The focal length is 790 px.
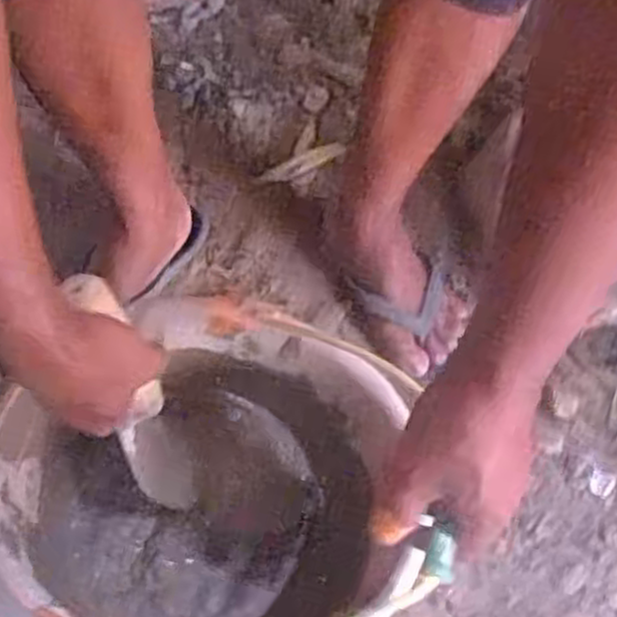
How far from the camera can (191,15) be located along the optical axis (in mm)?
1241

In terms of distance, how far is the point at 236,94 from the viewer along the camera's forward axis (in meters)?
1.155

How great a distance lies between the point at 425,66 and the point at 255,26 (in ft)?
1.903

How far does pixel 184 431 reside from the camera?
0.649m

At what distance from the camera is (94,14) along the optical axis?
23.05 inches

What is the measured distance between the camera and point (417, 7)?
0.676 m

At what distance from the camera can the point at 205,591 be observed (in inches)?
24.07

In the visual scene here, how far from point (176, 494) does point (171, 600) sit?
0.086 meters

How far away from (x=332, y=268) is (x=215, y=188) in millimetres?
208

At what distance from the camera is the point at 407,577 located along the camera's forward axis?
51.1cm

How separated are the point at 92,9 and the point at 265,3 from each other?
2.277 ft

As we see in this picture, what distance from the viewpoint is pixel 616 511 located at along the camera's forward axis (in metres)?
0.801

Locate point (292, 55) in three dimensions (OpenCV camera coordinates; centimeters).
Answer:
(-2.9, -35.9, 119.5)

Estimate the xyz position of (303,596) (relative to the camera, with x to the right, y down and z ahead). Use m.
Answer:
(-0.004, 0.234, 0.620)

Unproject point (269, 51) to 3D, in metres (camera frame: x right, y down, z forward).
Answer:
(-0.062, -0.367, 1.200)

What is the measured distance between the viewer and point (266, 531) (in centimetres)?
64.1

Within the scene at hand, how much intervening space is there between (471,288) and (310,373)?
41.0 centimetres
